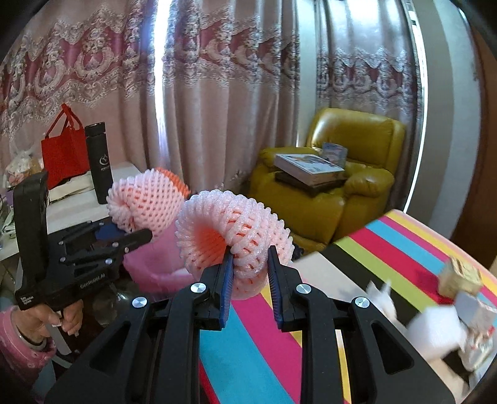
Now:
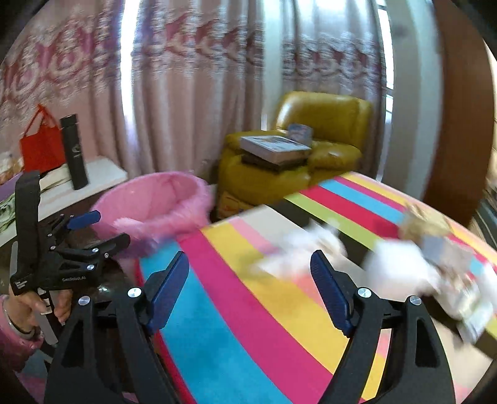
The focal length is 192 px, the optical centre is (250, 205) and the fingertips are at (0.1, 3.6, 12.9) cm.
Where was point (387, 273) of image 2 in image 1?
[430, 339]
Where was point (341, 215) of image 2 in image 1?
[387, 264]
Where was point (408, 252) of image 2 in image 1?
[448, 316]
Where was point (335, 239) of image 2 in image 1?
[389, 301]
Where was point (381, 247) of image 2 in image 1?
[429, 313]
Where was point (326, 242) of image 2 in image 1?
[382, 307]
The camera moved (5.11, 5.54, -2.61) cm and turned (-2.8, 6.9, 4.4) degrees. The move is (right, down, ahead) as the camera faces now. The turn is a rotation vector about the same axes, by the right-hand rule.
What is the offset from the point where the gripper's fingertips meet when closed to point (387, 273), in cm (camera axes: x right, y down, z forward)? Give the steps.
Match in image 1: (430, 339)
Lens distortion: too large to triangulate
Depth: about 14.6 cm
Right of the camera: about 13.6 cm
Down from the camera: about 6.8 cm
From the fingertips = (right, down, depth) - fingertips = (13.6, 6.8, 14.6) - (0.1, 3.6, 12.9) = (13.5, 3.2, 1.7) cm
Between the fingers? no
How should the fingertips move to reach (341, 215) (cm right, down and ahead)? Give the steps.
Match in image 1: (387, 264)
Lens distortion: too large to triangulate
Depth: about 32.3 cm
Right of the camera: about 16.7 cm
Down from the camera: about 1.7 cm
From the fingertips = (right, down, depth) - fingertips = (16.7, 1.7, 32.3) - (0.1, 3.6, 12.9) = (16.6, -1.9, 19.4) cm
Between the fingers? no
